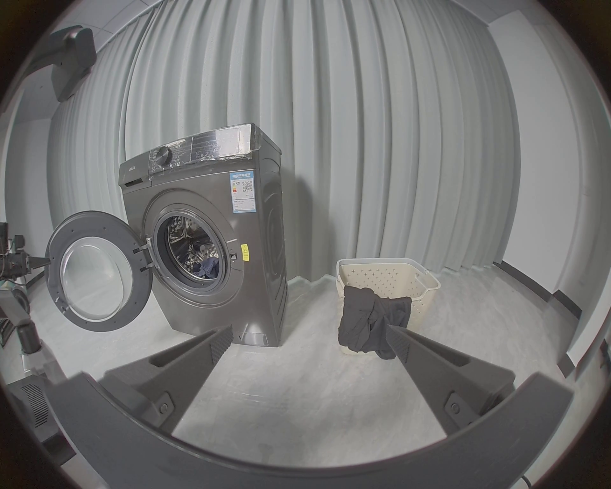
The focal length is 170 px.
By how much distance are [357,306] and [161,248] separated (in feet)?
2.405

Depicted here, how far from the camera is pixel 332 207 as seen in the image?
1029 mm

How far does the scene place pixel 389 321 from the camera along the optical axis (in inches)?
18.61

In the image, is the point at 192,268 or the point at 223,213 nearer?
the point at 223,213

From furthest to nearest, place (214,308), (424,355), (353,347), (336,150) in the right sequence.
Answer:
(336,150) → (214,308) → (353,347) → (424,355)

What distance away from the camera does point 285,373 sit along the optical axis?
54.5 centimetres

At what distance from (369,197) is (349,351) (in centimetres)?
85.0

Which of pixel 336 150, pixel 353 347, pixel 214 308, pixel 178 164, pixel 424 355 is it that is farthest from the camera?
pixel 336 150

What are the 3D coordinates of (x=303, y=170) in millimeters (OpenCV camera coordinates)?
(-14, -427, 906)

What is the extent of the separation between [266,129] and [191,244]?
77.7 cm

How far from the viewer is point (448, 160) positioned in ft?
2.812

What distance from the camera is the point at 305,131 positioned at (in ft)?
2.668

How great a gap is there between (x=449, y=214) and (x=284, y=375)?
142.7 centimetres

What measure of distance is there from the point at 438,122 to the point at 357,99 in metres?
0.563

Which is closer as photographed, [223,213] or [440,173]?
[223,213]

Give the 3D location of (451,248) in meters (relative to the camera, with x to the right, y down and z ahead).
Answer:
(1.227, 0.041, 1.118)

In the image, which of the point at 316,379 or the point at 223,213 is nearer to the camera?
the point at 223,213

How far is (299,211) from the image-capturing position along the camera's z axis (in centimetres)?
101.3

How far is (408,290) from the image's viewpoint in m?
0.691

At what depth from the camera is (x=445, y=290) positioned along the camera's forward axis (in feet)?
3.140

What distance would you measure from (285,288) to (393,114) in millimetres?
1246

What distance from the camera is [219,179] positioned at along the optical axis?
39.8 cm

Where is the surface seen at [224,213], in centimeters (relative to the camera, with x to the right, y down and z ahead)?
(-22.9, -8.6, 43.5)
